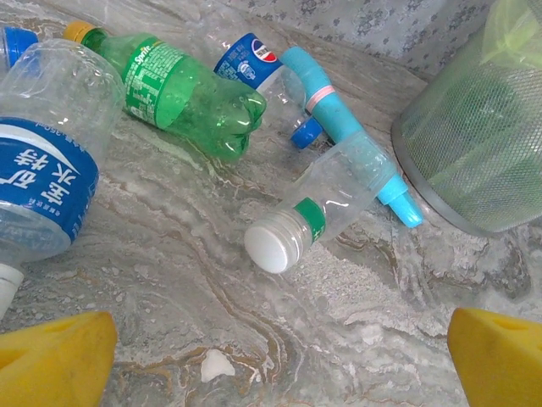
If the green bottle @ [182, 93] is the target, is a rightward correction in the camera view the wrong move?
Yes

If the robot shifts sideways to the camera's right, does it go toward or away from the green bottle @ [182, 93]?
Away from

